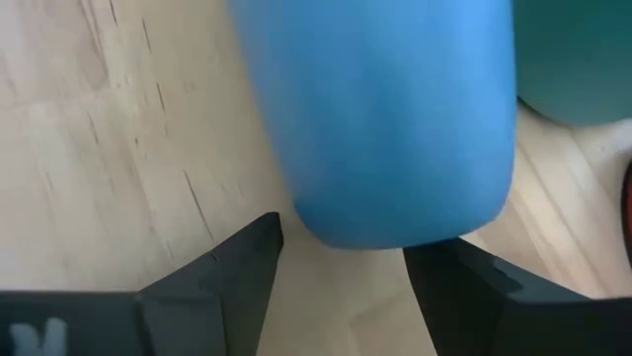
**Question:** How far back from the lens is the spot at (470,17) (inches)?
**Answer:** Roughly 2.4 inches.

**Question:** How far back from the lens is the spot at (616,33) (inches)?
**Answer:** Roughly 4.4 inches.

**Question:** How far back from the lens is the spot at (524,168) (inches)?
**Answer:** Roughly 5.9 inches.

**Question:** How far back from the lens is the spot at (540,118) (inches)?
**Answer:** Roughly 6.3 inches.

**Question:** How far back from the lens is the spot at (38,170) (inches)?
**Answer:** Roughly 3.8 inches.

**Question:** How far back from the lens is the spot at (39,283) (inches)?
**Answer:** Roughly 3.5 inches.

